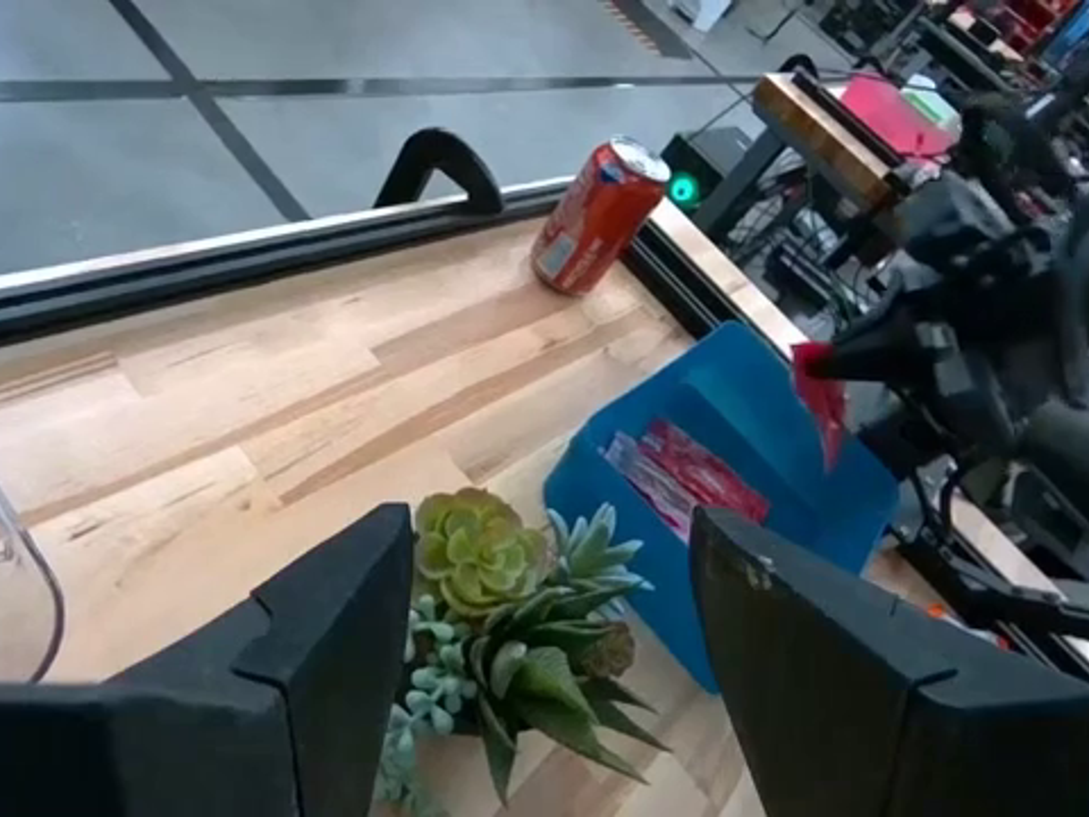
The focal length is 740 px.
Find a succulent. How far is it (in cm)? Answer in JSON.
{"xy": [479, 554], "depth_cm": 32.1}
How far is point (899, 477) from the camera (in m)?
0.61
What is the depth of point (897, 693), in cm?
6.0
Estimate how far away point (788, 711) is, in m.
0.08
